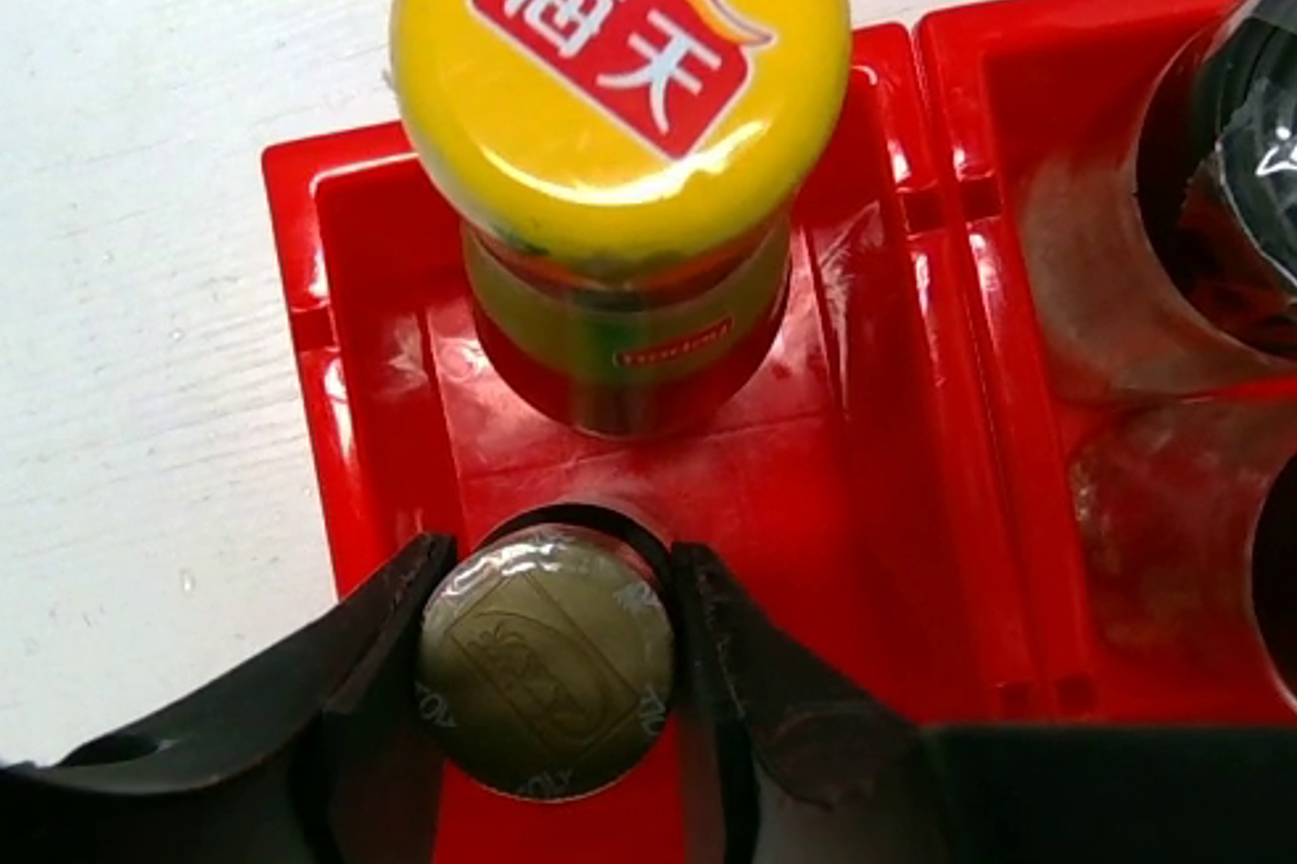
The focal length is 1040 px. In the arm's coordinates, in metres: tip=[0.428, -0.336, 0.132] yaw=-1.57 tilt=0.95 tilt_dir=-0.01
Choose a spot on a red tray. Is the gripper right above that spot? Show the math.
Red tray: at (841, 482)
Going straight down, the gripper lands at: (563, 562)
Offset right in the picture ≈ 0.064 m
Offset up in the picture ≈ 0.015 m
Picture right, in the arm's axes = (cos(yaw), sin(yaw)) = (cos(-1.57), sin(-1.57)) = (0.001, -1.000)
Picture up, in the arm's axes = (-sin(yaw), cos(yaw)) = (1.000, 0.001)
Move = offset right × picture right + offset up × picture up = 0.064 × (0.001, -1.000) + 0.015 × (1.000, 0.001) = (0.015, -0.064) m
New position = tip + move = (0.428, -0.336) + (0.015, -0.064) = (0.443, -0.400) m
Distance to move = √(0.015² + (-0.064)²) = 0.066 m
Lined up (within 0.02 m)? 0.066 ≥ 0.02, so no
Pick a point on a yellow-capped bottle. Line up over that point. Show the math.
Yellow-capped bottle: at (624, 11)
Going straight down, the gripper lands at: (563, 562)
Offset right in the picture ≈ 0.008 m
Offset up in the picture ≈ 0.041 m
Picture right, in the arm's axes = (cos(yaw), sin(yaw)) = (cos(-1.57), sin(-1.57)) = (0.001, -1.000)
Picture up, in the arm's axes = (-sin(yaw), cos(yaw)) = (1.000, 0.001)
Move = offset right × picture right + offset up × picture up = 0.008 × (0.001, -1.000) + 0.041 × (1.000, 0.001) = (0.041, -0.008) m
New position = tip + move = (0.428, -0.336) + (0.041, -0.008) = (0.469, -0.344) m
Distance to move = √(0.041² + (-0.008)²) = 0.042 m
Lined up to begin with (within 0.02 m)? 0.042 ≥ 0.02, so no
